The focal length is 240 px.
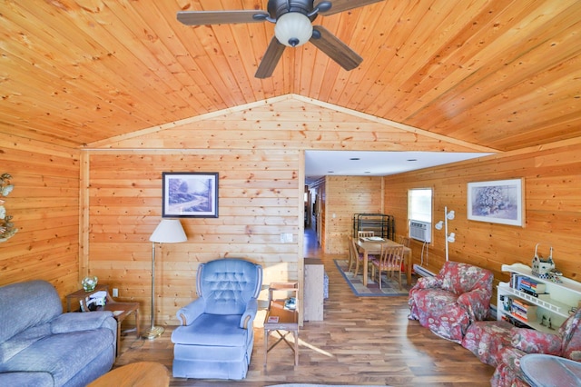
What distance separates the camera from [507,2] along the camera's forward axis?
1265mm

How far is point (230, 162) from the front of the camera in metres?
3.34

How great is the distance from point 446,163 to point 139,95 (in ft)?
15.6

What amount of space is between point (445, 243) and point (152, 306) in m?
4.89

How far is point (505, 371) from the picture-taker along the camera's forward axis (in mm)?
2043

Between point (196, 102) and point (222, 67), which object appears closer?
point (222, 67)

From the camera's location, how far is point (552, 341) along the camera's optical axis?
217 centimetres

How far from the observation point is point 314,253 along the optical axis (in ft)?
24.3

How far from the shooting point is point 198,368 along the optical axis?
2.33 meters

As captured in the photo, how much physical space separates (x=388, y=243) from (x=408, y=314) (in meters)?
1.82

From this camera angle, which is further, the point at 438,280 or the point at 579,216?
the point at 438,280

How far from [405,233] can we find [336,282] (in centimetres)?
240

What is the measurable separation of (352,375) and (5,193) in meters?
3.83

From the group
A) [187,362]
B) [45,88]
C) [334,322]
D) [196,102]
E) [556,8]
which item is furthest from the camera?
[334,322]

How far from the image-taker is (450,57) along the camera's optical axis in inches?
69.4

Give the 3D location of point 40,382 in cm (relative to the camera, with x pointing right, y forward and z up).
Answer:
(-182, 178, -138)

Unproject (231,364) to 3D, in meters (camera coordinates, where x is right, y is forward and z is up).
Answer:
(-0.57, 2.33, -1.64)

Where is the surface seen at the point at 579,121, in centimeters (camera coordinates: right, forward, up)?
(269, 226, 67)

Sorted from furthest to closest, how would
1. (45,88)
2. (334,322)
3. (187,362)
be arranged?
1. (334,322)
2. (187,362)
3. (45,88)

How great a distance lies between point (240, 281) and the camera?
2951 millimetres

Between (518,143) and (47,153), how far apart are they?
573 centimetres

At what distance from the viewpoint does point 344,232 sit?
7.42 m

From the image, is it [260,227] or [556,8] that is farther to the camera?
[260,227]
